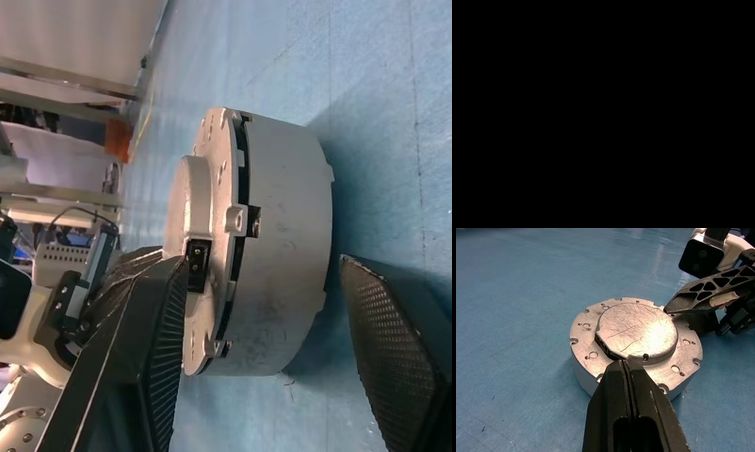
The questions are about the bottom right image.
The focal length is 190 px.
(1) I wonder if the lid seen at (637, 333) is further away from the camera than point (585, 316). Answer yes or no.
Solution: no
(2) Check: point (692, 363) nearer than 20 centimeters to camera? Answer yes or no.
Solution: yes
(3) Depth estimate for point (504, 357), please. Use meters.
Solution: 0.154
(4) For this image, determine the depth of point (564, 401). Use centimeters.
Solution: 12.9
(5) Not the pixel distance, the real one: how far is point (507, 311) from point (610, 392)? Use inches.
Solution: 7.2
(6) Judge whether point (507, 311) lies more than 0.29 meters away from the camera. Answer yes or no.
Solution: no
